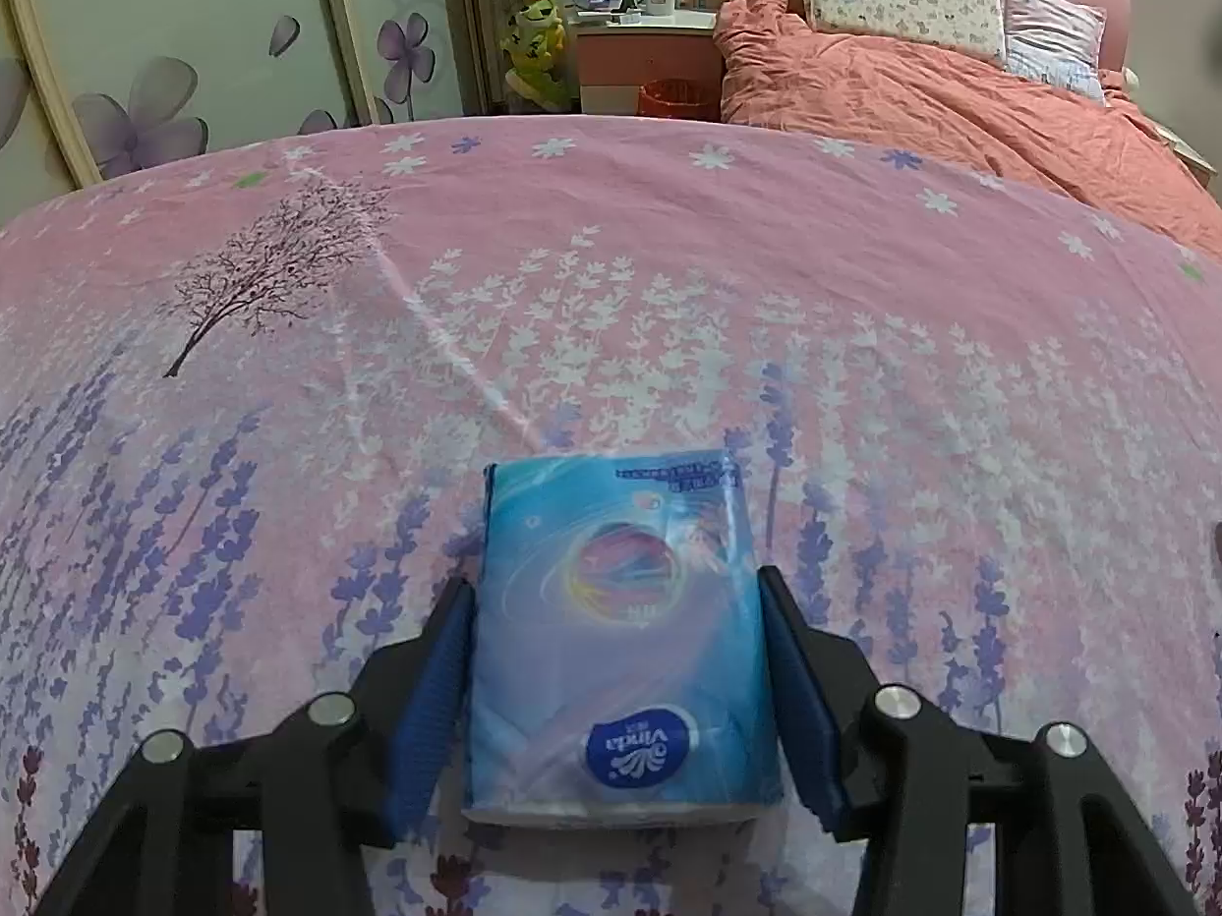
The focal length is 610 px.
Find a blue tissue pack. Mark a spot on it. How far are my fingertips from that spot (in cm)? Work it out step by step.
Where the fingertips would meet: pixel (614, 608), depth ~ 13.1 cm
Blue tissue pack: pixel (618, 634), depth ~ 10.0 cm
Forward = object depth - fingertip depth = 10.0 - 13.1 = -3.1 cm
Right of the fingertips ~ 0.1 cm
Down from the fingertips ~ -0.4 cm
Distance = sqrt(forward**2 + right**2 + down**2) = sqrt((-3.1)**2 + 0.1**2 + (-0.4)**2) = 3.1 cm
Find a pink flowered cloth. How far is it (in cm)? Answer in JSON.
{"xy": [618, 280], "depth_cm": 19.8}
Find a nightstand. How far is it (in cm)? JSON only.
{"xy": [639, 43], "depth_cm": 150.7}
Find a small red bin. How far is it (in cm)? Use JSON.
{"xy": [676, 99], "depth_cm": 160.8}
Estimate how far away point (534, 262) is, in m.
0.208
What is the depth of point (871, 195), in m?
0.238
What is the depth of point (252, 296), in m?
0.209
